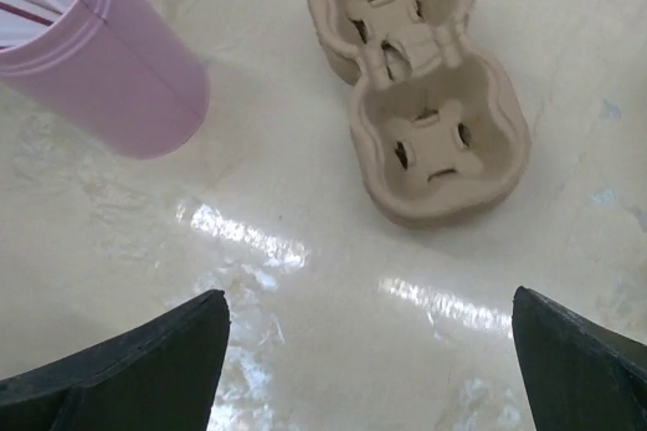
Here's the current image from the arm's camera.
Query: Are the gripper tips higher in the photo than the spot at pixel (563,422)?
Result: Yes.
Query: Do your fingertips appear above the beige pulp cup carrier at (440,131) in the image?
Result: No.
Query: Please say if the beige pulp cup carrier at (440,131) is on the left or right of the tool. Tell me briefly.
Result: Right, that's it.
